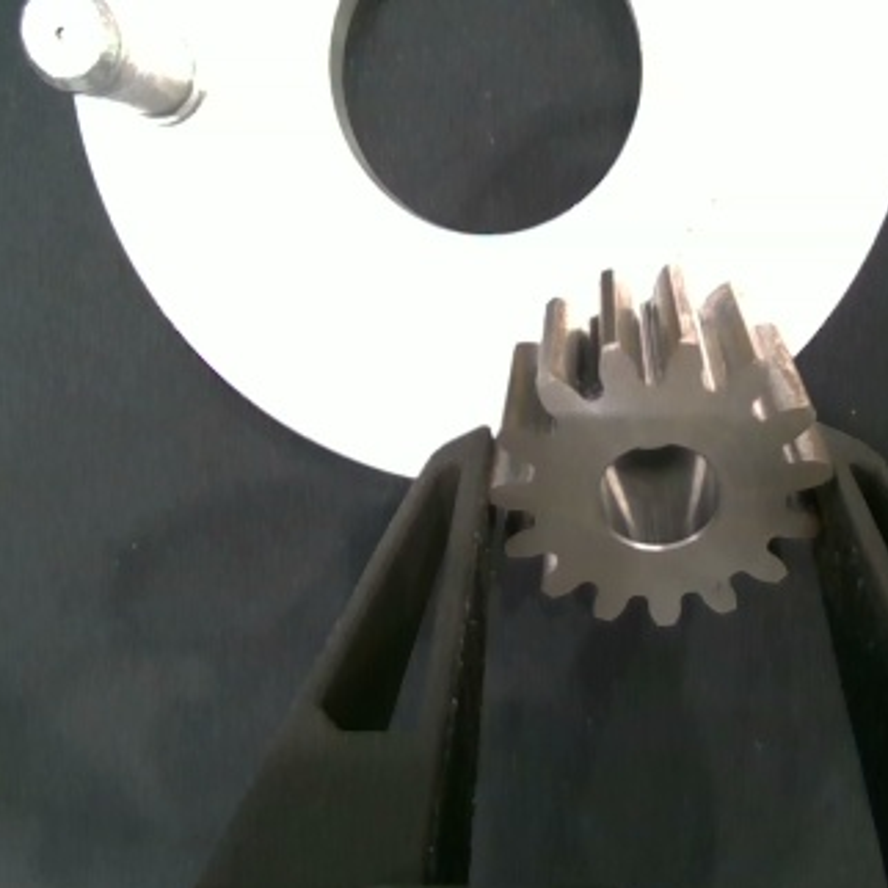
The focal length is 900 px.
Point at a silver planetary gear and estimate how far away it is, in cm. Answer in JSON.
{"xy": [657, 439], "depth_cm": 10.4}
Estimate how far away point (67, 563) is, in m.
0.182
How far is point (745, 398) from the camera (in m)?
0.102
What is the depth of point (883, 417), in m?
0.161
